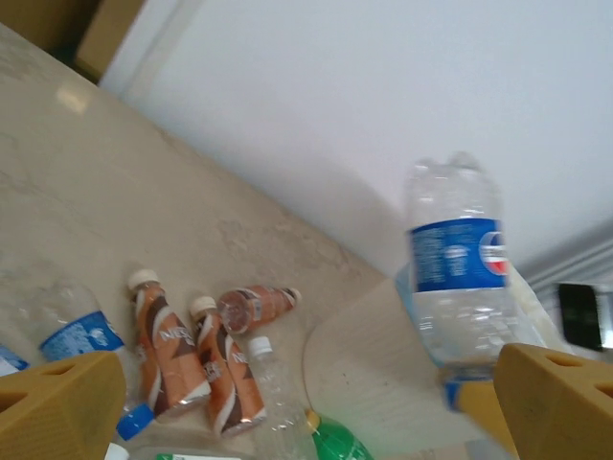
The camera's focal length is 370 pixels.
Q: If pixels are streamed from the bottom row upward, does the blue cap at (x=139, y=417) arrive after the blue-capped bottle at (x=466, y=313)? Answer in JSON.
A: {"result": "no"}
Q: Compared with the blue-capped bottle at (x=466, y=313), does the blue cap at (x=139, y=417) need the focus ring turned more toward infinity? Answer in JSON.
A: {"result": "yes"}
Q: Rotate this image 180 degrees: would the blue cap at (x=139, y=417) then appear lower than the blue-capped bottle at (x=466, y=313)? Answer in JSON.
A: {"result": "no"}
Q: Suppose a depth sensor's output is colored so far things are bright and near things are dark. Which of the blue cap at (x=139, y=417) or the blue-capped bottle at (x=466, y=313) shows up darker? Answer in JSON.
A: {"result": "the blue-capped bottle"}
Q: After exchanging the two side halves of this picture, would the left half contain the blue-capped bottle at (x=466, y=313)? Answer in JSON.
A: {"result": "yes"}
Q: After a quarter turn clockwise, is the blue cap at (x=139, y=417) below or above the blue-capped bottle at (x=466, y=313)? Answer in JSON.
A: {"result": "above"}
